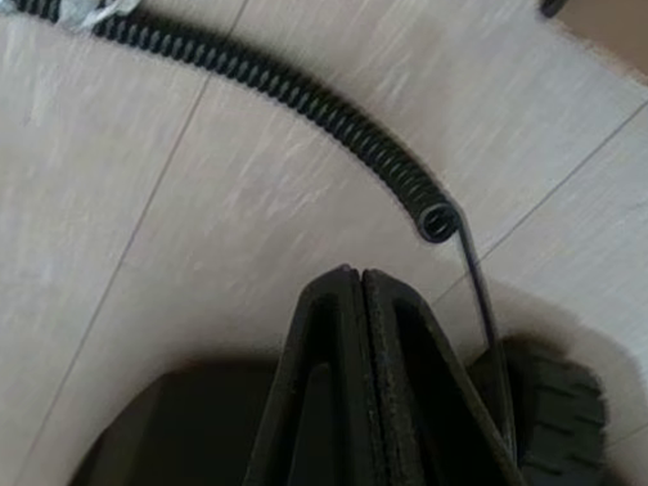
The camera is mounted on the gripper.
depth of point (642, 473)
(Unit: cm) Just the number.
64

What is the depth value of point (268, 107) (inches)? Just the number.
19

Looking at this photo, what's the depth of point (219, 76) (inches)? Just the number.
19

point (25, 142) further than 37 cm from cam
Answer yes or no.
Yes

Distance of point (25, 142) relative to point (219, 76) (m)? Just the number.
0.15

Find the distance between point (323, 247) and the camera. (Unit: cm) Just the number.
55

